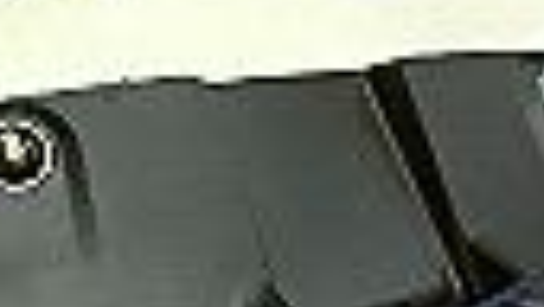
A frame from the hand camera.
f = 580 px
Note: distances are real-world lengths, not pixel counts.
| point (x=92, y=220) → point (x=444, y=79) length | 37.0 centimetres. |
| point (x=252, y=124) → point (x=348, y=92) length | 11.7 centimetres. |
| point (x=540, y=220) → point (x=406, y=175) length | 13.9 centimetres. |
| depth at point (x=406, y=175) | 57.5 centimetres. |
